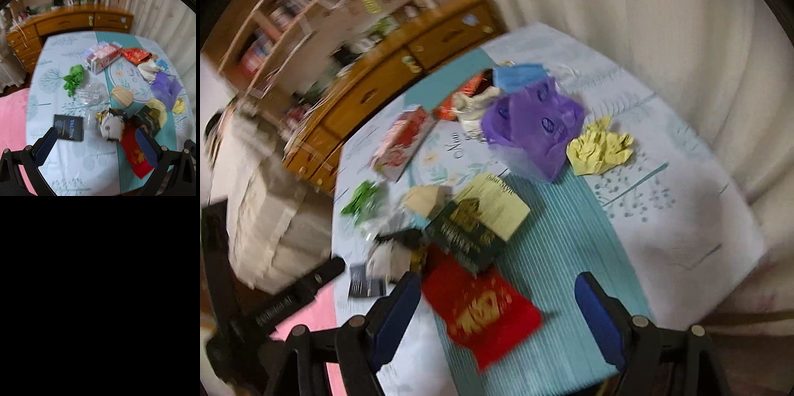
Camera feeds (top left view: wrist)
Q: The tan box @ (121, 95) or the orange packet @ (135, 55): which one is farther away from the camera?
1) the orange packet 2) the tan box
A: 1
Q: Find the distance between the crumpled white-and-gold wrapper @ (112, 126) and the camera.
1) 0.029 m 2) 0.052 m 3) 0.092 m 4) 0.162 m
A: 4
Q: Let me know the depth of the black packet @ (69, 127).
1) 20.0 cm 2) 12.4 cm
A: 1
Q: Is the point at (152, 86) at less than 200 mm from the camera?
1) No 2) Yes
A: 1
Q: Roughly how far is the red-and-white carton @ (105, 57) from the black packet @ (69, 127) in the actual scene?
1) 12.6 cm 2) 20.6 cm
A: 2
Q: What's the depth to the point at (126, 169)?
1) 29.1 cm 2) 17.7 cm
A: 2
